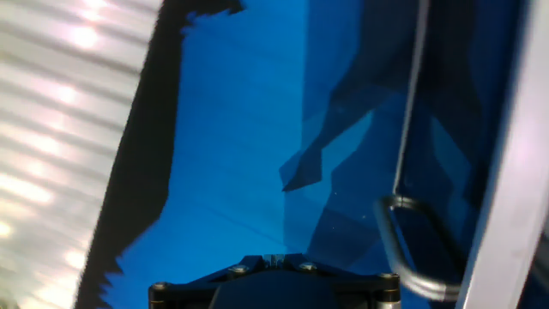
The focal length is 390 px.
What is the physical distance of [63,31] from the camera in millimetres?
476

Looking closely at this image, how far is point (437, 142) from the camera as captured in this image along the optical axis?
46.3 centimetres

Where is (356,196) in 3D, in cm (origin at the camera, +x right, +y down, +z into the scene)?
(10.1, 4.7, 49.6)

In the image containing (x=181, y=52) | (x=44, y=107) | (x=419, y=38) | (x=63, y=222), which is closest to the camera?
(x=419, y=38)

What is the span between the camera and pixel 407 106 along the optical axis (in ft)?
1.491

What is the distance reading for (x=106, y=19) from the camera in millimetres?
465

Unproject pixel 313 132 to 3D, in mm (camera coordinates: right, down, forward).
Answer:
(44, -34, 477)

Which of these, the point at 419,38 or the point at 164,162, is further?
the point at 164,162

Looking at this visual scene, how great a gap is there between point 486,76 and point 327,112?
0.590 feet

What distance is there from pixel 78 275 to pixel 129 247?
0.338 feet

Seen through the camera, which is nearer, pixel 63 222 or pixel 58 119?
pixel 58 119

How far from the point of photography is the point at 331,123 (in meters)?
0.471

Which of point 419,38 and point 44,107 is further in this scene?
point 44,107

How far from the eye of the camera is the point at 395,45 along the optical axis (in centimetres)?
43.6

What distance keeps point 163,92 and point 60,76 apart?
0.135 meters

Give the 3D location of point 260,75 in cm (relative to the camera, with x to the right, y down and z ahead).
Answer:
(-2.1, -10.1, 46.4)

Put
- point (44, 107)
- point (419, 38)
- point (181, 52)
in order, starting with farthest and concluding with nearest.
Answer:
point (44, 107), point (181, 52), point (419, 38)

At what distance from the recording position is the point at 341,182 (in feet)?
1.614

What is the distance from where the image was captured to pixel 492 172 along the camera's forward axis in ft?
0.690

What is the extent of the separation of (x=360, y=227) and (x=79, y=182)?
387 mm

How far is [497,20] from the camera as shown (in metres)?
0.415

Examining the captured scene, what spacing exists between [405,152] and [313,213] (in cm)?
13.9

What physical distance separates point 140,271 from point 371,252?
33.2 cm
